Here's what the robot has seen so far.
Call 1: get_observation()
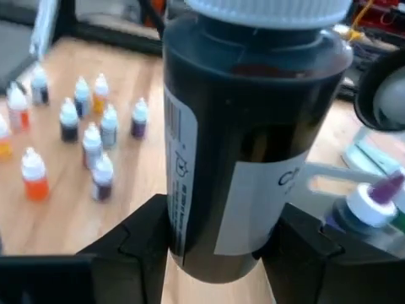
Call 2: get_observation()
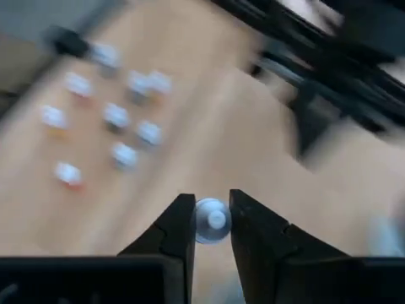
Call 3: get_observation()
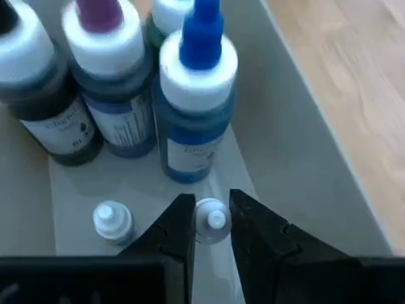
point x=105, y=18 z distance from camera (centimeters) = 8
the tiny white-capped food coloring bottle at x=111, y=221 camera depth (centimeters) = 13
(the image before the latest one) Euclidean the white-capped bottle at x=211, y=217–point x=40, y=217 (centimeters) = 26
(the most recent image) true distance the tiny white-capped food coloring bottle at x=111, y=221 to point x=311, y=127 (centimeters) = 10
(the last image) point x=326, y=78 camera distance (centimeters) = 23
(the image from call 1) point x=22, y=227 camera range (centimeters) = 21
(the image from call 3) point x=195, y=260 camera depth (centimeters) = 16
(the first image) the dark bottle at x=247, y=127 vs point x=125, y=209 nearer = dark bottle at x=247, y=127
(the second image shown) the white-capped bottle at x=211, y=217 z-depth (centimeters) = 9
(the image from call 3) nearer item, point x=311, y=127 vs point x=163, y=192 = point x=311, y=127
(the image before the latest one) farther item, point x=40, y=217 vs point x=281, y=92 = point x=281, y=92
